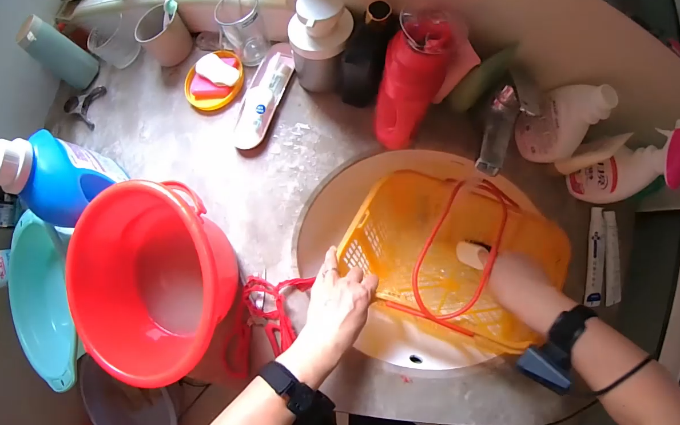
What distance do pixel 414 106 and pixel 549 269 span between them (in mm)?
321

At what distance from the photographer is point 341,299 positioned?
42.7 centimetres

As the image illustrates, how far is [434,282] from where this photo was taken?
23.53 inches

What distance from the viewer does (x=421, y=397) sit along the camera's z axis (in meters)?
0.48

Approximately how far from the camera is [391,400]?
1.591 feet

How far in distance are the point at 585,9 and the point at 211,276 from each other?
533 mm

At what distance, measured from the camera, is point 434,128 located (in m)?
0.54

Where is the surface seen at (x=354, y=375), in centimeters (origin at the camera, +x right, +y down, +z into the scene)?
(1.3, 24.0, 48.6)

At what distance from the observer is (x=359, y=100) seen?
1.639ft

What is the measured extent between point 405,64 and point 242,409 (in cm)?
39.3

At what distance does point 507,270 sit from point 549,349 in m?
0.12

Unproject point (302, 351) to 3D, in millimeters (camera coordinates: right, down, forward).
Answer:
(-49, 155, 384)

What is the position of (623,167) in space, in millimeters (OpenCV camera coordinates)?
(380, -80, 369)

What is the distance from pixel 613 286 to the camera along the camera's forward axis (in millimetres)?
485

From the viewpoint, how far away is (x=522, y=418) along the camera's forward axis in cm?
46.6

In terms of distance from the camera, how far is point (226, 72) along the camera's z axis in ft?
1.62

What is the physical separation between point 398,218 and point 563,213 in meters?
0.30
